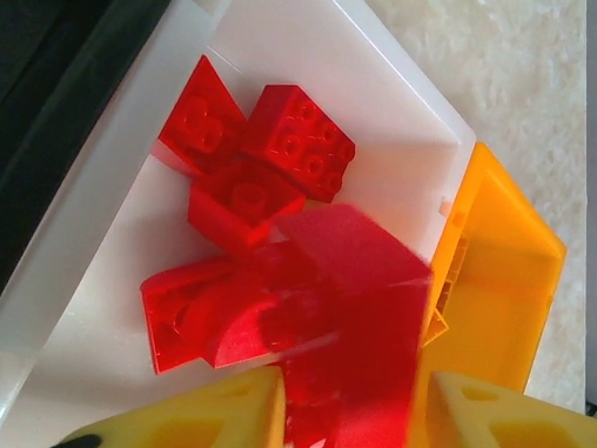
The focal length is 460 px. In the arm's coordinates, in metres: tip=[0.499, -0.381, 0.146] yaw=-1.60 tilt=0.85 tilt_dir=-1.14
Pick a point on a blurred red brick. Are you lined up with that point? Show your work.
Blurred red brick: pixel (356, 325)
Spot straight below the gripper: (358, 391)
Offset right in the picture ≈ -0.012 m
Offset up in the picture ≈ 0.020 m
Picture right, in the arm's axes = (cos(yaw), sin(yaw)) = (cos(-1.60), sin(-1.60)) = (-0.029, -1.000)
Picture up, in the arm's axes = (-sin(yaw), cos(yaw)) = (1.000, -0.029)
Move = offset right × picture right + offset up × picture up = -0.012 × (-0.029, -1.000) + 0.020 × (1.000, -0.029) = (0.020, 0.011) m
Goal = tip + move = (0.499, -0.381) + (0.020, 0.011) = (0.519, -0.370) m
Distance to move = √(0.020² + 0.011²) = 0.023 m
Lined up (within 0.02 m)? 0.023 ≥ 0.02, so no
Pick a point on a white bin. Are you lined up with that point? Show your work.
White bin: pixel (339, 42)
Spot straight below the gripper: (358, 391)
Offset right in the picture ≈ 0.041 m, after correcting for the viewing angle (in raw pixels, the point is left of the landing spot)
Offset up in the picture ≈ 0.085 m
Picture right, in the arm's axes = (cos(yaw), sin(yaw)) = (cos(-1.60), sin(-1.60)) = (-0.029, -1.000)
Picture up, in the arm's axes = (-sin(yaw), cos(yaw)) = (1.000, -0.029)
Move = offset right × picture right + offset up × picture up = 0.041 × (-0.029, -1.000) + 0.085 × (1.000, -0.029) = (0.084, -0.043) m
Goal = tip + move = (0.499, -0.381) + (0.084, -0.043) = (0.583, -0.424) m
Distance to move = √(0.084² + (-0.043)²) = 0.094 m
Lined up (within 0.02 m)? 0.094 ≥ 0.02, so no
